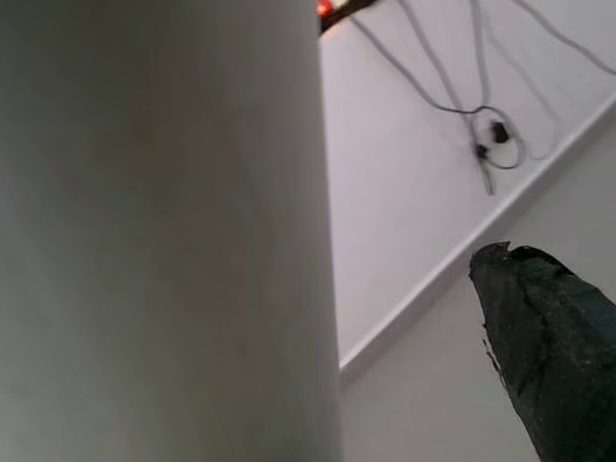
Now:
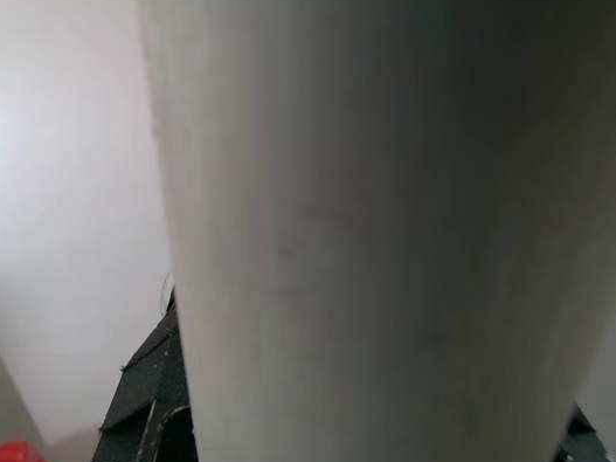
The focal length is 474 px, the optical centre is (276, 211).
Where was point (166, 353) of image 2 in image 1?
on the gripper
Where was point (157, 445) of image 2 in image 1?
moved
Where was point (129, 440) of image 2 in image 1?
on the gripper
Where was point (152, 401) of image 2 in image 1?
on the gripper
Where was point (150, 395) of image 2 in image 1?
on the gripper
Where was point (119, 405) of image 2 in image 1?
on the gripper
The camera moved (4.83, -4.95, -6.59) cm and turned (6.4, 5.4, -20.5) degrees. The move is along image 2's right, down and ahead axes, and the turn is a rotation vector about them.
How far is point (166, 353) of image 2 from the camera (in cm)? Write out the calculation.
Match in image 1: it moves with the camera, so can't triangulate
Estimated depth ~ 7.3 cm
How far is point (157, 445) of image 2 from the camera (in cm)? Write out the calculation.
Match in image 1: it moved, so can't triangulate
Estimated depth ~ 6.0 cm
